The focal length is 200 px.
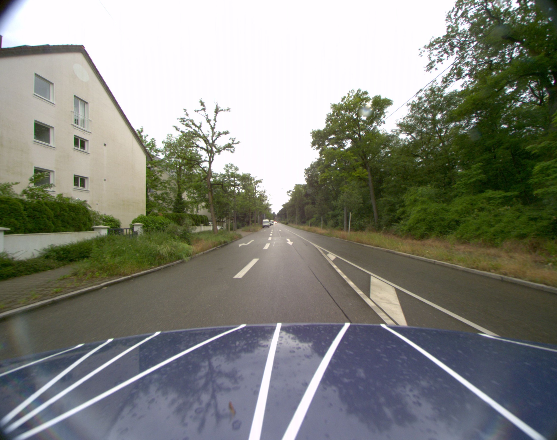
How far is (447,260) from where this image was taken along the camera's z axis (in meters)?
7.67

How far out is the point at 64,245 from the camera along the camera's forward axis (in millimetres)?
8317

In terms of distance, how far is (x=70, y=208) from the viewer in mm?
8955

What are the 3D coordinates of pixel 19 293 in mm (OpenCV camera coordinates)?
(-6178, 1762, 4848)

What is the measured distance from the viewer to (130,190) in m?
17.8

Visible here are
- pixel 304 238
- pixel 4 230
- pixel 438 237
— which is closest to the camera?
pixel 4 230

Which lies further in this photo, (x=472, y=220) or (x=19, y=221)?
(x=472, y=220)

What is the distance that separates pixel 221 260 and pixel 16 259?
6.62m

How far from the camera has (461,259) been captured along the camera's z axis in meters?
7.36

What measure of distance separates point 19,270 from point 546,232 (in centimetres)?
2082

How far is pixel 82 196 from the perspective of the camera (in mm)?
13979

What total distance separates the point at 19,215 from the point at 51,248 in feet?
4.72

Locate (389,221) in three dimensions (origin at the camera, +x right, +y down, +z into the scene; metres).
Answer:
(11.79, 0.14, 21.25)

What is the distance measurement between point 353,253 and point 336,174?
1538cm

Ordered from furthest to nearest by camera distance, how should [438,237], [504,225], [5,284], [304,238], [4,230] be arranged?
[304,238] > [438,237] > [504,225] > [4,230] > [5,284]

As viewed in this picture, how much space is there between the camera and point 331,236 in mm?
21166

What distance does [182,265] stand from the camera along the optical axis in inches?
327

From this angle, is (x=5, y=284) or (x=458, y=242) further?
(x=458, y=242)

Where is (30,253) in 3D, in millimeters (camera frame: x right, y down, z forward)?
(-8747, 1174, 7167)

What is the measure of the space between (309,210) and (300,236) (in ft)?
54.3

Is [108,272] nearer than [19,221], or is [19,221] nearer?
[108,272]

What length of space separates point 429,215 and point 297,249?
1119 centimetres

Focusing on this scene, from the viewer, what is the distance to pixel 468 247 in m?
11.8
